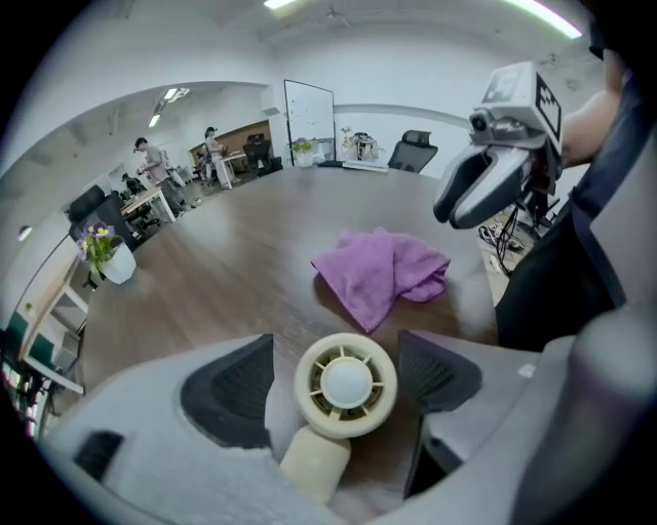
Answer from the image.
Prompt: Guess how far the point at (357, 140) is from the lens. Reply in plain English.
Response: The point at (357, 140) sits 2099 mm from the camera.

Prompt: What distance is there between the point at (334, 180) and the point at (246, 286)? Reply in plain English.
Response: The 3D distance between the point at (334, 180) and the point at (246, 286) comes to 468 mm.

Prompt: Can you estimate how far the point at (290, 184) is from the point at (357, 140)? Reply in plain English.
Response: The actual distance between the point at (357, 140) and the point at (290, 184) is close to 2327 mm.

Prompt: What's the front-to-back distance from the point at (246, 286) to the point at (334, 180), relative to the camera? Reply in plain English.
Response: From the viewpoint, the point at (334, 180) is farther than the point at (246, 286) by approximately 323 mm.

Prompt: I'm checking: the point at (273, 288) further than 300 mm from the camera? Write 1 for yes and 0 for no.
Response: 0

